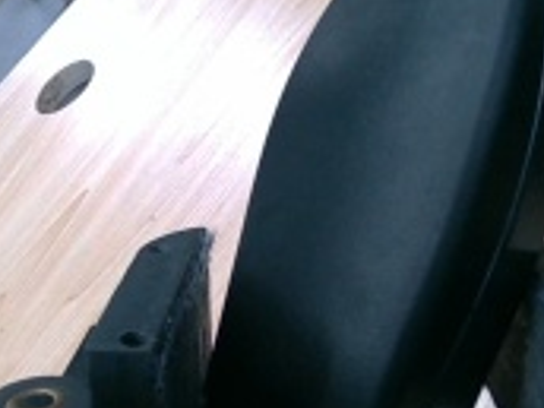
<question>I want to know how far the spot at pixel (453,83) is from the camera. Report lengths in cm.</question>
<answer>8.0 centimetres</answer>
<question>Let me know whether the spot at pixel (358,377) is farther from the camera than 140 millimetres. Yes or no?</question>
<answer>no</answer>
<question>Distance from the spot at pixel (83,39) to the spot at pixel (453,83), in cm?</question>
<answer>47.2 centimetres</answer>
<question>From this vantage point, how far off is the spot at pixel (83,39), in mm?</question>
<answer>512 millimetres</answer>
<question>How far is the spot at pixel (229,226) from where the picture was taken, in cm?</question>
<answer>32.0 centimetres</answer>
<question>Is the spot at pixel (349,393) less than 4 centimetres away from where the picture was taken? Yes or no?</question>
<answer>no</answer>
